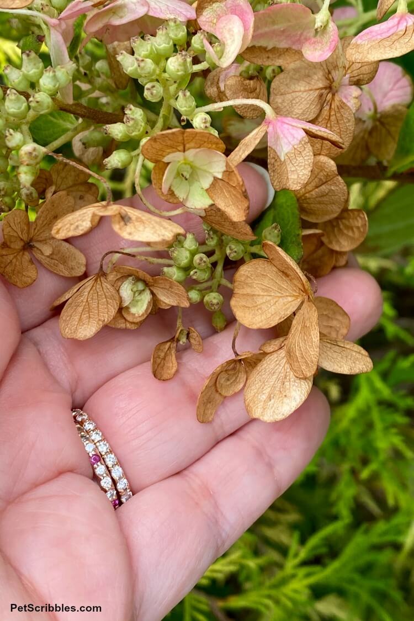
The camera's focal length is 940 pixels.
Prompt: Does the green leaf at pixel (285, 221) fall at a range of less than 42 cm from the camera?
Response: Yes

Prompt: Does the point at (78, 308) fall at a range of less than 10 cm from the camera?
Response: No

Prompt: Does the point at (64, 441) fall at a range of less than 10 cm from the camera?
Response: No

